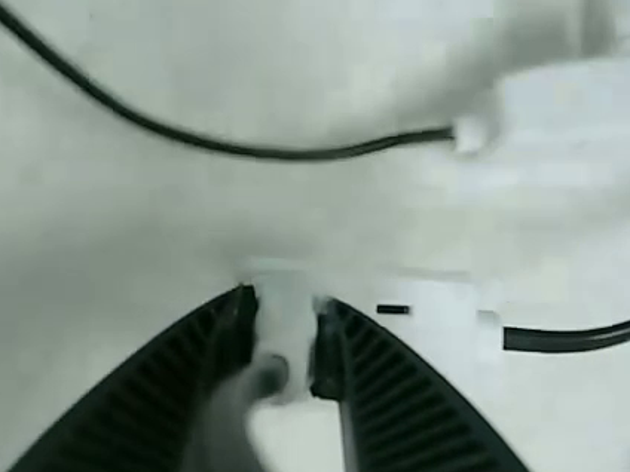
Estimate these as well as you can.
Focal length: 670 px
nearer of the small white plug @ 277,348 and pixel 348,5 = The small white plug @ 277,348.
